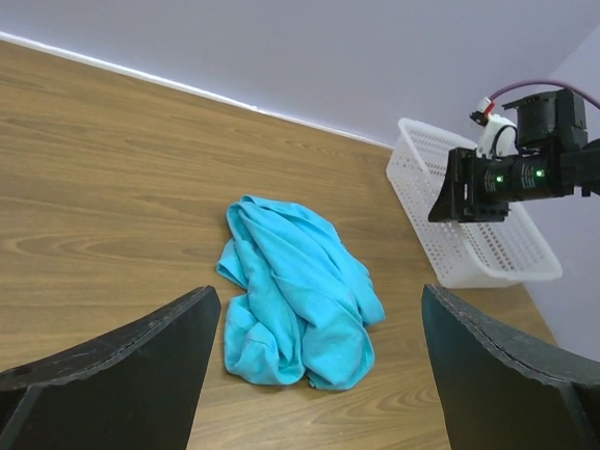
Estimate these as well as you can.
[request] The cloth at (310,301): still ahead of the fingertips after they advance 35 centimetres in the direction they face?
a) No
b) Yes
[reply] a
[request] The gripper needs to line up with the cloth; what side-to-side move does that take?
a) 2.0 centimetres to the left
b) 2.0 centimetres to the right
[reply] a
